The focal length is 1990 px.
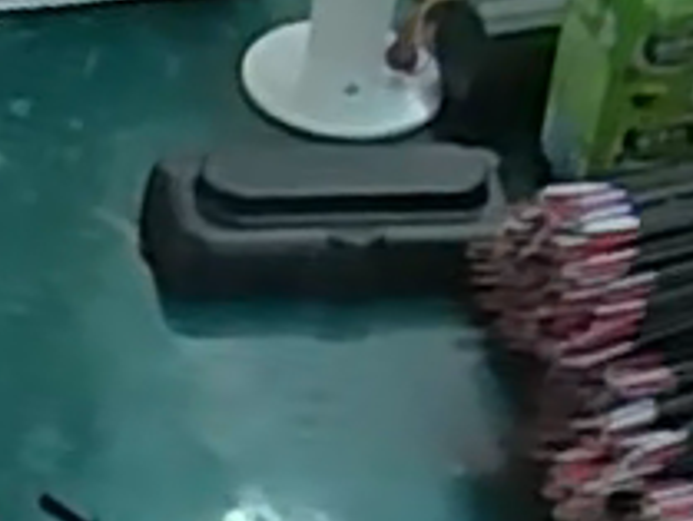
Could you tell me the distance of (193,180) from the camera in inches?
22.05

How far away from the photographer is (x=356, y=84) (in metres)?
0.635

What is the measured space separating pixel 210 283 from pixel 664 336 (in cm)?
13.4

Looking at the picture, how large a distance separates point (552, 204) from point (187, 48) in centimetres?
20.9

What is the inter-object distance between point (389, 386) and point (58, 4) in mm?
198

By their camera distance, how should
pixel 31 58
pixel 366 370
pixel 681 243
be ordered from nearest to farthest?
pixel 681 243 < pixel 366 370 < pixel 31 58

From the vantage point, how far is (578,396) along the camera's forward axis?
1.612 ft

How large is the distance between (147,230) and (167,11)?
0.425ft

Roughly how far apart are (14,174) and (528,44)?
0.161 metres

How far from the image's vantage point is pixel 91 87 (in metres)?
0.633

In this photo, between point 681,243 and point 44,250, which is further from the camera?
point 44,250

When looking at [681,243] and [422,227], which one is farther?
[422,227]

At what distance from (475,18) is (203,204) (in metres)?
0.116

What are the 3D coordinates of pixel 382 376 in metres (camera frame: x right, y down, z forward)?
(0.010, 0.032, 0.555)

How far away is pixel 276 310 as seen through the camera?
1.836ft

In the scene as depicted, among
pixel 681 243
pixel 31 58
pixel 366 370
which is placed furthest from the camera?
pixel 31 58

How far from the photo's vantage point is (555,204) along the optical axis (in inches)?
18.93

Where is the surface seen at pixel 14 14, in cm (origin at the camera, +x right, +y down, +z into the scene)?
(-11.1, -8.2, 66.0)

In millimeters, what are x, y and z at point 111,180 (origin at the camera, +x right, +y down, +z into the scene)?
(-70, -24, 589)

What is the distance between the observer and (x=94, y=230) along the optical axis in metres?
0.573

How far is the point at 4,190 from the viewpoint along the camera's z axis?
58.5 centimetres

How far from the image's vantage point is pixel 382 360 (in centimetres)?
56.1
